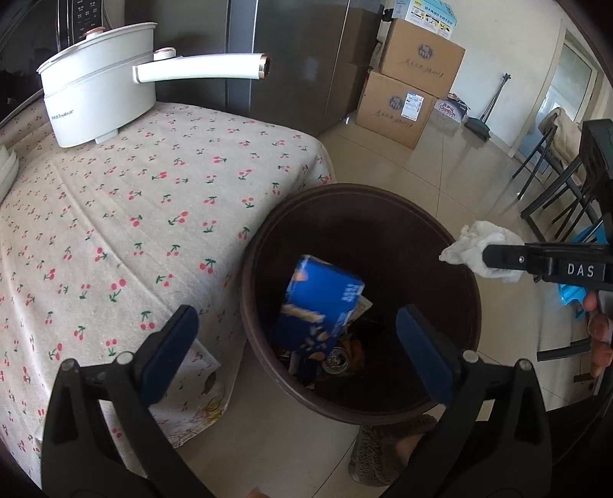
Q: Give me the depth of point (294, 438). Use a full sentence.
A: Point (294, 438) is at a depth of 32.1cm.
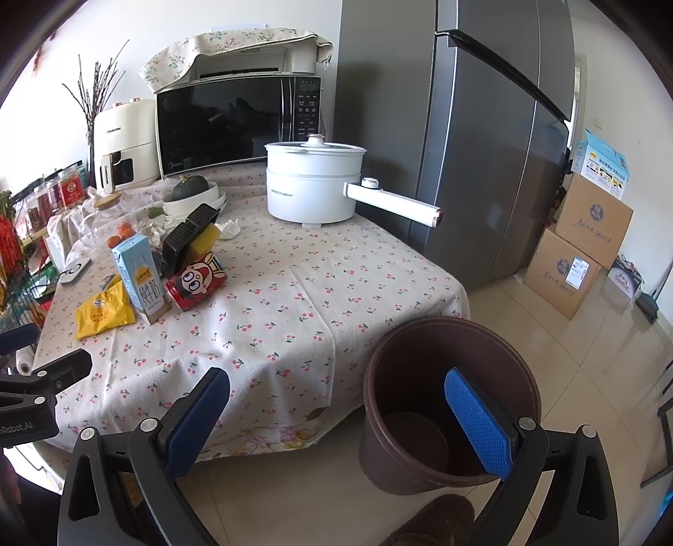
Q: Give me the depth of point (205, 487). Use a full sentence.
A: Point (205, 487) is at a depth of 36.9cm.
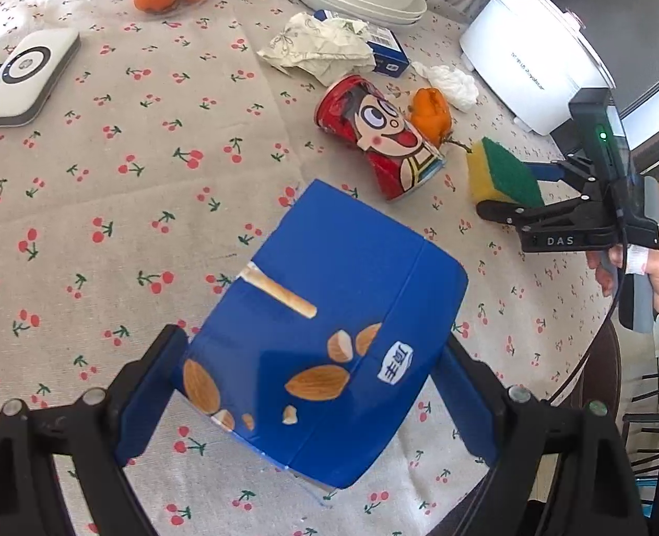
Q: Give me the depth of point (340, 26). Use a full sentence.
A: Point (340, 26) is at a depth of 19.9cm.
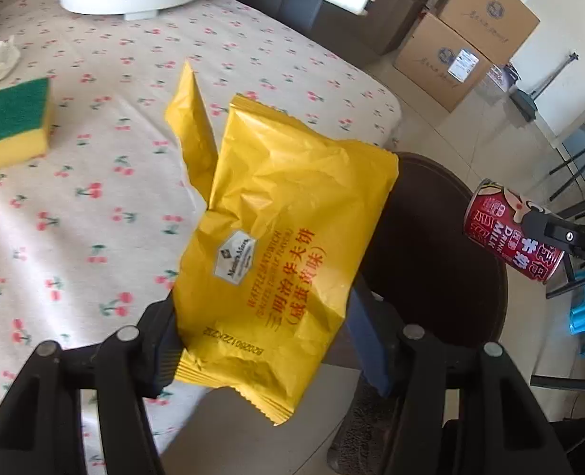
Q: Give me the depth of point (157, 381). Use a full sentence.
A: Point (157, 381) is at a depth of 6.7cm.
